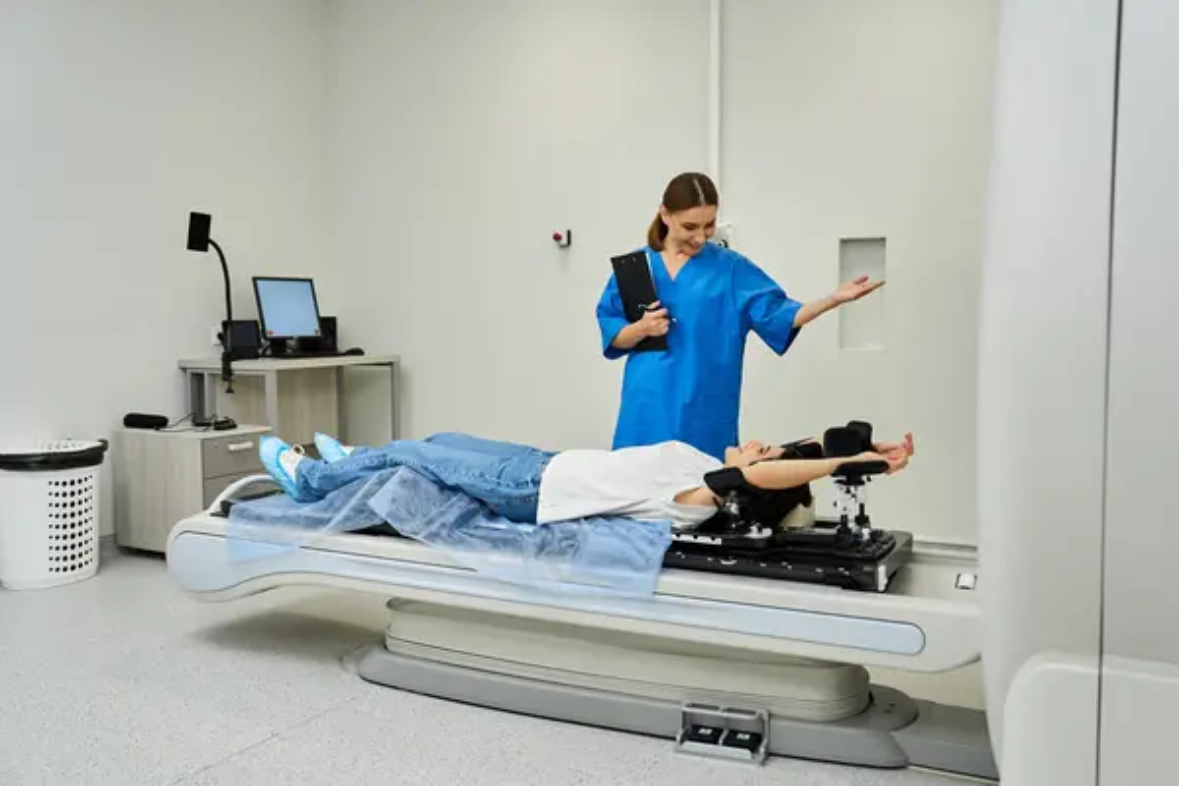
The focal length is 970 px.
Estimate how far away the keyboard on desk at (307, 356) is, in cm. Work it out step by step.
Edges: (271, 357), (342, 355)
Real span ≈ 33.6 cm
Span in the image = √((342 - 271)² + (357 - 355)²) = 71 px
Distance from the camera = focal length · real span / span in the image = 970 · 33.6 / 71 = 459.0 cm
